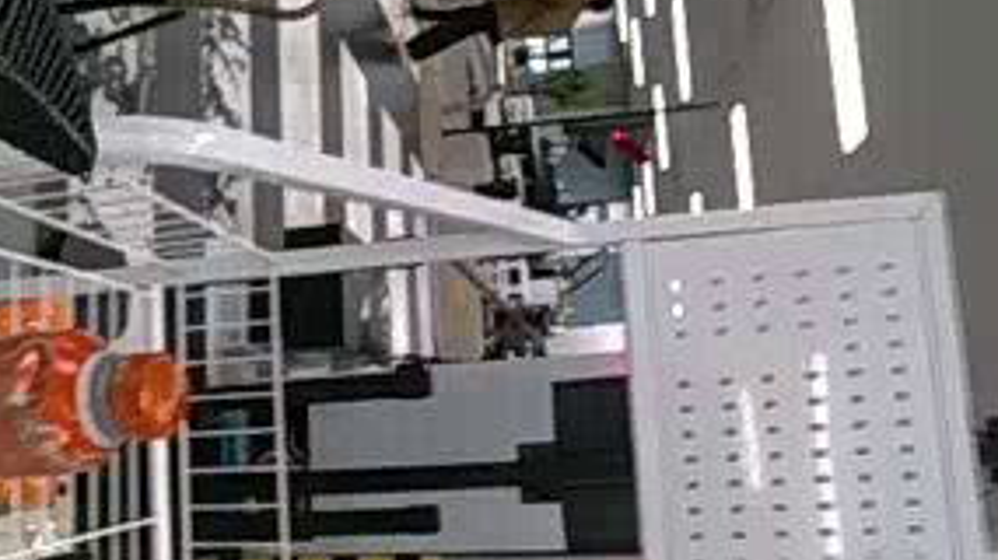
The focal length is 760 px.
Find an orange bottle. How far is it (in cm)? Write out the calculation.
Location: (15, 407)
Edge pixels: (24, 338), (34, 474)
Apparent size = sqrt((34 - 24)**2 + (474 - 338)**2) = 136 px
Real size ~ 5.8 cm
Distance from the camera = focal length * real size / apparent size = 760 * 5.8 / 136 = 32.4 cm
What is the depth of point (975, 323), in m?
2.774
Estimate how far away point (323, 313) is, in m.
2.104
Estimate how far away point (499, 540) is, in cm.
203.9
